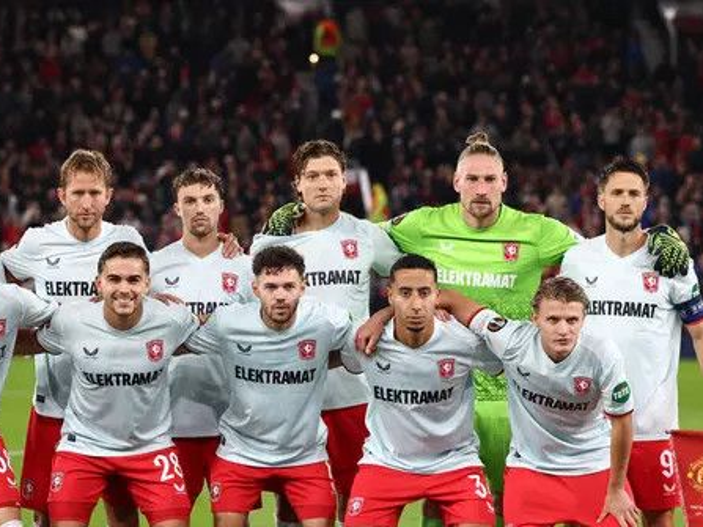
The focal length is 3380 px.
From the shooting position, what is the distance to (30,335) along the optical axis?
732 inches

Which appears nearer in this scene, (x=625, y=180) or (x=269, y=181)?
(x=625, y=180)

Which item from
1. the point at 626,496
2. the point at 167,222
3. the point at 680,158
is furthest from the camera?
the point at 680,158

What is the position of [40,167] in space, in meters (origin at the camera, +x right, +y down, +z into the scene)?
(-4.98, -1.53, 54.00)

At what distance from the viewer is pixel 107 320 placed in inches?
718

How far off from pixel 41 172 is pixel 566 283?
1433 inches

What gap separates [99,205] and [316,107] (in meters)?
43.4

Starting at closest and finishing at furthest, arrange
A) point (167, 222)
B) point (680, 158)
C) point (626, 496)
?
point (626, 496) < point (167, 222) < point (680, 158)

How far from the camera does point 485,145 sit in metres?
18.5

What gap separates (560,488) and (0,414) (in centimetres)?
1806

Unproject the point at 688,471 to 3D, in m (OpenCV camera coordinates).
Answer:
(1.74, 1.08, 17.56)

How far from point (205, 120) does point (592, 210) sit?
7279 mm

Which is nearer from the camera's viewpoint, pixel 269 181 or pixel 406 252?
pixel 406 252

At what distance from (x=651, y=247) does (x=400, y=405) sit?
5.21 ft

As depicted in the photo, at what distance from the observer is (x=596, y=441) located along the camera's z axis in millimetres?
17708

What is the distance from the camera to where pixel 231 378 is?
18477 mm

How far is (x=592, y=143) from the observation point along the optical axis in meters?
60.5

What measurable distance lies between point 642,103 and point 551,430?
1830 inches

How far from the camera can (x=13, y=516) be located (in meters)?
17.7

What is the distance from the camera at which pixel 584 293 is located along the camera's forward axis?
17.1 meters

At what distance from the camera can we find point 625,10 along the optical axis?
7072cm

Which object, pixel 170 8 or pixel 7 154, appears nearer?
pixel 7 154

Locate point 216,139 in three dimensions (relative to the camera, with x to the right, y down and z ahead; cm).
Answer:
(-226, -207, 5647)
